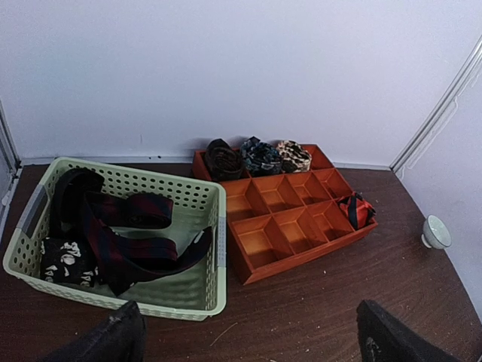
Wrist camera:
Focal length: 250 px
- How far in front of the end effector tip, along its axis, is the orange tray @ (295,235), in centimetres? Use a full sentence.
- The fingertips would draw even with the orange tray @ (295,235) after a forward move of 34.3 cm.
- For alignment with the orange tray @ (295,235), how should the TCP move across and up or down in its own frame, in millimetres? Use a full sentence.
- To center the orange tray @ (295,235) on the tool axis, the gripper moves 87 mm to the right and 204 mm down.
